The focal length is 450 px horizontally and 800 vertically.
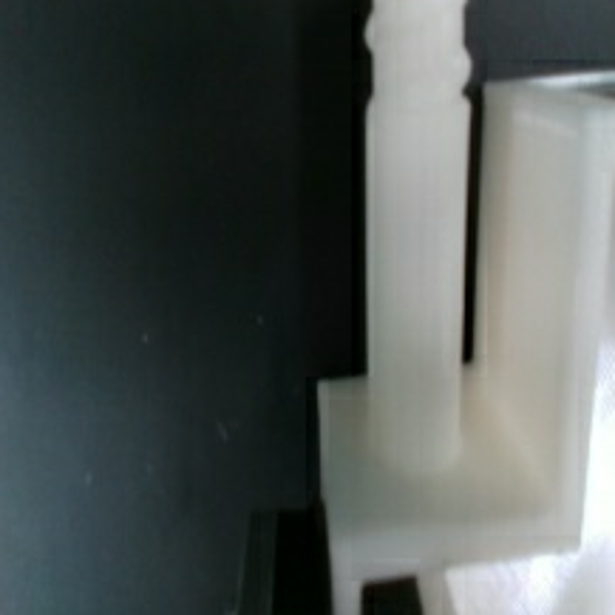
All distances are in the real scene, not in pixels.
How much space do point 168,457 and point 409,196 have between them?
5.8 centimetres

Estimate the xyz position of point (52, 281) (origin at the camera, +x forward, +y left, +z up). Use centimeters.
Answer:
(8.4, 4.8, 0.3)

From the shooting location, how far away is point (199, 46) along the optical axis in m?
0.078

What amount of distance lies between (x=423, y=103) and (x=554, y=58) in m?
0.036

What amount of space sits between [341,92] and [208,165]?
25 millimetres

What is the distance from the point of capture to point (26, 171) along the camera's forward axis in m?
0.080

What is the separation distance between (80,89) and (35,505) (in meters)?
0.049

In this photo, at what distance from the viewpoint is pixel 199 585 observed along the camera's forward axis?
9.7 cm

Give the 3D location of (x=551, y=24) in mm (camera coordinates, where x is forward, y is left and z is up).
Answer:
(79, -43, 28)

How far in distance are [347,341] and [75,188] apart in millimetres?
53

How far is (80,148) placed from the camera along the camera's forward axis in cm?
8.0

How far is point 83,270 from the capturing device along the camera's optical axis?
84 mm

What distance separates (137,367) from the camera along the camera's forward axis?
8.8cm

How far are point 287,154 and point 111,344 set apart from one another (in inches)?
1.56

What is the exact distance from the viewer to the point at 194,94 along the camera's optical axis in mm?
79

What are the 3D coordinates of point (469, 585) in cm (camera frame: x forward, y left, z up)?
(9.0, -3.2, -3.1)

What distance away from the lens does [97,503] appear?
0.303 ft

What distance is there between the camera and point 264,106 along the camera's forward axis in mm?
80
